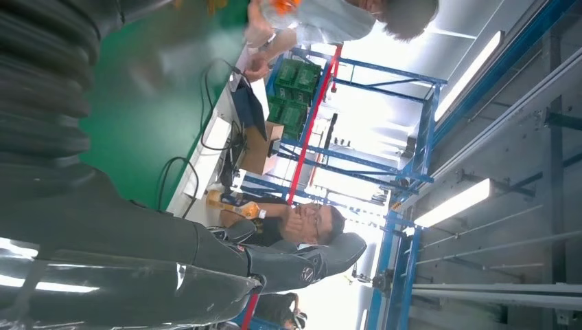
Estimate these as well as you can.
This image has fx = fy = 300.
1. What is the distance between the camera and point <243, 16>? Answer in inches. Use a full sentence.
Point <243, 16> appears at a camera distance of 36.6 in.
